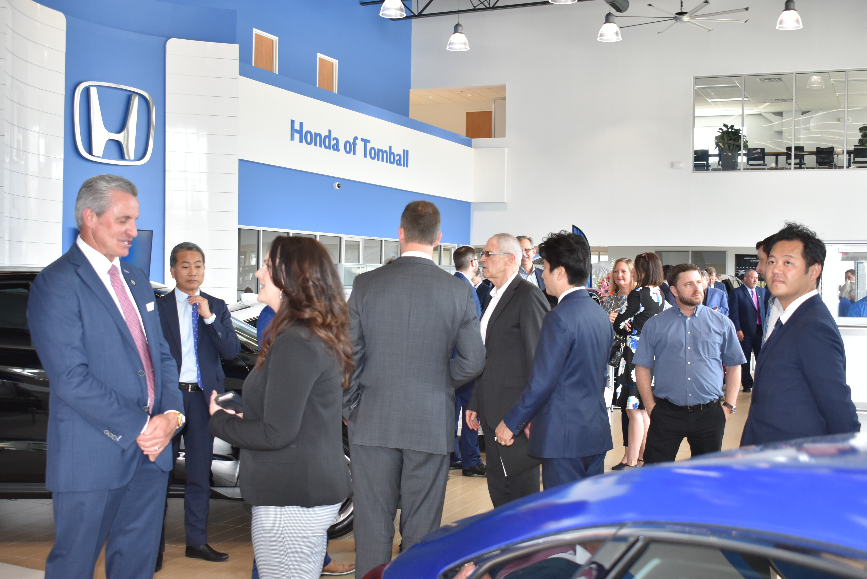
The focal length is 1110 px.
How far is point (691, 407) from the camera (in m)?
5.760
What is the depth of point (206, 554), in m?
6.150
